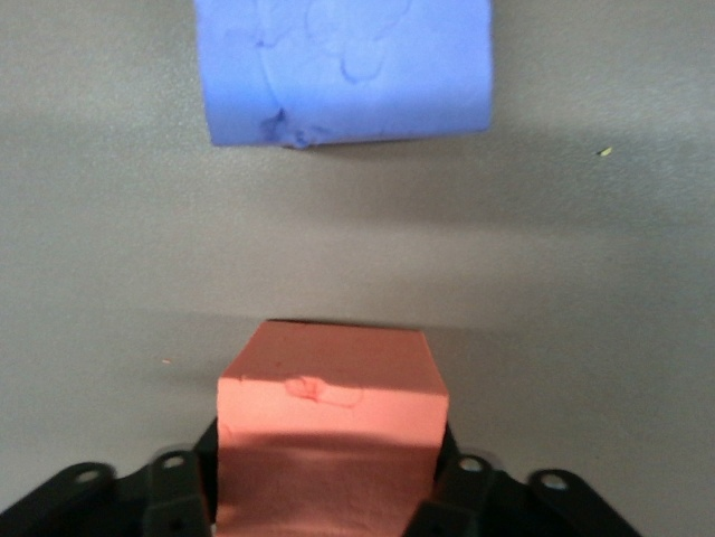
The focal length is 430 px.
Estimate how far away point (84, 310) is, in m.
0.173
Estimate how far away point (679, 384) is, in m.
0.167
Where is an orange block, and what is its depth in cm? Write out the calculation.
Location: (333, 411)
Endpoints: (219, 428), (443, 430)
Size in the image = sqrt((443 - 219)**2 + (430 - 428)**2) = 224 px
True size ~ 6.2 cm
Distance = focal length * true size / size in the image = 430 * 6.2 / 224 = 11.9 cm
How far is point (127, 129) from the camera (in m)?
0.152
